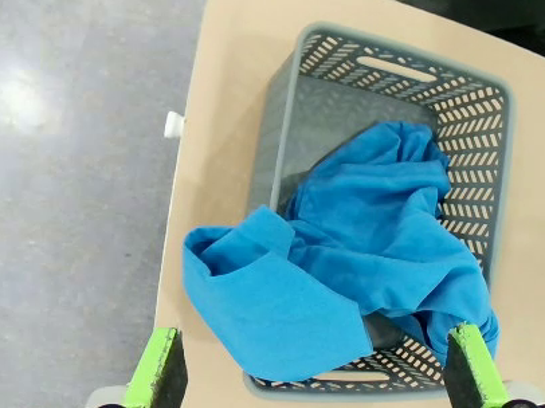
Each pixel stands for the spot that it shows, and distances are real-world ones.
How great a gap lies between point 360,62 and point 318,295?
23.0 cm

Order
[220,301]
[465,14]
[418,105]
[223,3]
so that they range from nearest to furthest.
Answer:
[220,301]
[223,3]
[418,105]
[465,14]

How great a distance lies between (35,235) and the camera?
48.21 inches

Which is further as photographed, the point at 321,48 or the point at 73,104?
the point at 73,104

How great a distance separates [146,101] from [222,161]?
0.899m

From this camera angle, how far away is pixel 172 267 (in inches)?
18.48

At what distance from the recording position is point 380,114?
0.514m

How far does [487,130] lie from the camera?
0.443 m

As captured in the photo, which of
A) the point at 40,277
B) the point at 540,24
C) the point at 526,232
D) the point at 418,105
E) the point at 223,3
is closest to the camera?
the point at 223,3

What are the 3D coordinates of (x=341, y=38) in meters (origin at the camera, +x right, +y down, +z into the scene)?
(0.056, -0.135, 0.381)

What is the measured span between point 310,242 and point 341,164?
0.296 feet

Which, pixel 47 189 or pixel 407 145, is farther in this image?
pixel 47 189

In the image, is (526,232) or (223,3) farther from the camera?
(526,232)

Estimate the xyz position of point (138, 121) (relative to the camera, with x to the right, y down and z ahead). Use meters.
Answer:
(-0.366, -0.222, 1.288)

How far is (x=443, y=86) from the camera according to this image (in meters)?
0.449

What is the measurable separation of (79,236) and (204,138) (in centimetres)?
91.9

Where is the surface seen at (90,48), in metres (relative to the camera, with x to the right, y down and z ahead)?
(-0.510, -0.425, 1.249)

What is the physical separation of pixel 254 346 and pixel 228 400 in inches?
7.39

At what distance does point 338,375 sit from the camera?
0.462m

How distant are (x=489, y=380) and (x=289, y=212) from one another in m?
0.374

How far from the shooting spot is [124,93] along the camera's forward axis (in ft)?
4.189

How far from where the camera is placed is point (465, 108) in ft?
1.567

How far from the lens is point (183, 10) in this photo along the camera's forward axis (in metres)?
1.308
